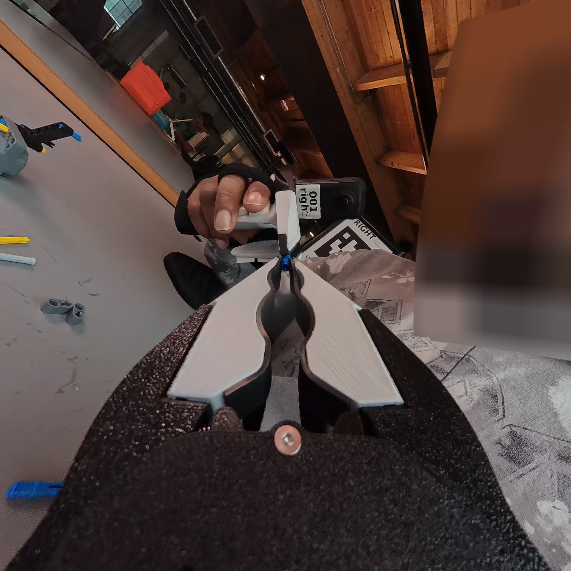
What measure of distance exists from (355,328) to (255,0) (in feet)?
16.034

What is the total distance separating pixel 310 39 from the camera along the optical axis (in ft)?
10.345

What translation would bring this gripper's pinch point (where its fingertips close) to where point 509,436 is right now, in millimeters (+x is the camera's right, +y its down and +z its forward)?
(168, 128, 27)

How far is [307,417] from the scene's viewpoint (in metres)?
0.238

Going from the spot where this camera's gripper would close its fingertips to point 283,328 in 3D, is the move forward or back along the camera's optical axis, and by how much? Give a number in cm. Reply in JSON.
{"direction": "forward", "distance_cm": 23.7}

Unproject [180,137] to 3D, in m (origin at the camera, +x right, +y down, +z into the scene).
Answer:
(-1.382, -1.948, 3.148)

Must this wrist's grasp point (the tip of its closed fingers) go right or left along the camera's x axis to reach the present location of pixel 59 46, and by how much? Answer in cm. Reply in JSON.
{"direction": "left", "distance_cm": 62.0}

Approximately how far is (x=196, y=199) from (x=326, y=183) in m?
0.142

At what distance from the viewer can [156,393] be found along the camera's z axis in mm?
65

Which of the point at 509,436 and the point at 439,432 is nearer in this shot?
the point at 439,432

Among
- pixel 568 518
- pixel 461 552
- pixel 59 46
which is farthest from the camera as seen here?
pixel 59 46

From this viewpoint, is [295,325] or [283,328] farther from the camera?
[283,328]

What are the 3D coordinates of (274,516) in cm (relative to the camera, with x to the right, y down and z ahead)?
(-0.2, 4.0, 4.1)

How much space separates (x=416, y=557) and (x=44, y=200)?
0.354m

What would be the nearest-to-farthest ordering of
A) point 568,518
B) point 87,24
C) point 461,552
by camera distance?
point 461,552 < point 568,518 < point 87,24

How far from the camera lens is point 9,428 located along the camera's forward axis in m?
0.112

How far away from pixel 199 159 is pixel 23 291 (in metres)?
4.468

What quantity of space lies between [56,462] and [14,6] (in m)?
0.989

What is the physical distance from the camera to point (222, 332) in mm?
84

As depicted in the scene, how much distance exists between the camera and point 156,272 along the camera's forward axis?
32.4 cm

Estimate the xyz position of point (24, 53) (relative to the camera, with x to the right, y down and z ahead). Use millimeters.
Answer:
(-458, -407, 420)

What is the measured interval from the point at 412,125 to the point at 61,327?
4.435m

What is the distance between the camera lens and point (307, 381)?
7.0 cm

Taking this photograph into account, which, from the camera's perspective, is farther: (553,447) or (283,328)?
(283,328)

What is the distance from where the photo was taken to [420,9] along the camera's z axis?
6.832ft

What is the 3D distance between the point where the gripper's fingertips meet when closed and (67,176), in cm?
33.8

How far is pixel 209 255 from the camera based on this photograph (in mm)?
359
